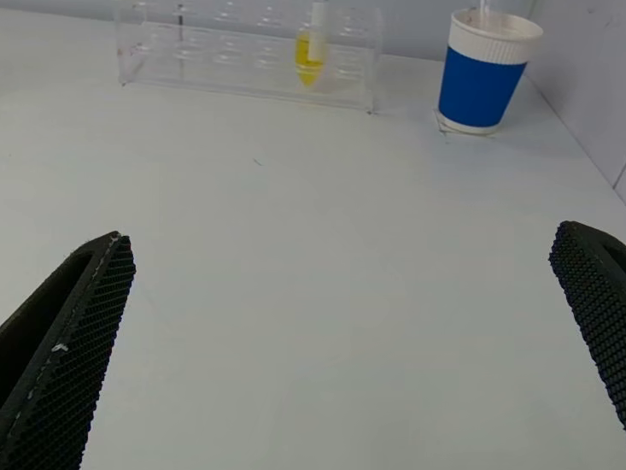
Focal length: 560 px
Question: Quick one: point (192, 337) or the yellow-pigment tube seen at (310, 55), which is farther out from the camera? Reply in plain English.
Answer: As for the yellow-pigment tube seen at (310, 55) and point (192, 337), the farther away is the yellow-pigment tube seen at (310, 55).

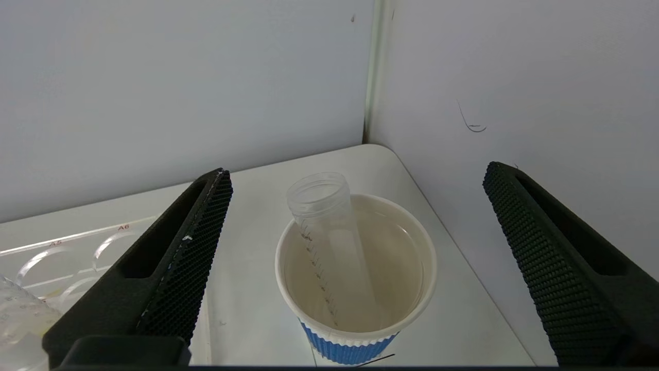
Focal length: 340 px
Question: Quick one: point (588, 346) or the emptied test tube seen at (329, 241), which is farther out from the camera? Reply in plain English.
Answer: As for the emptied test tube seen at (329, 241) and point (588, 346), the farther away is the emptied test tube seen at (329, 241).

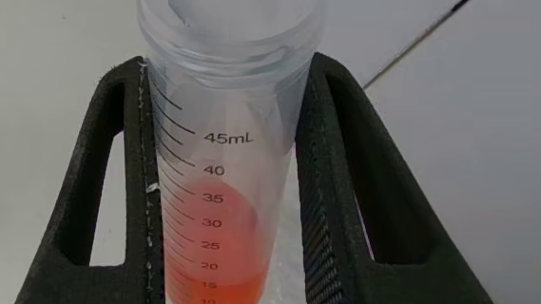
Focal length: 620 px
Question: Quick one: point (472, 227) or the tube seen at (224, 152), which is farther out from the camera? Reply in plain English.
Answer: As for the tube seen at (224, 152) and point (472, 227), the farther away is point (472, 227).

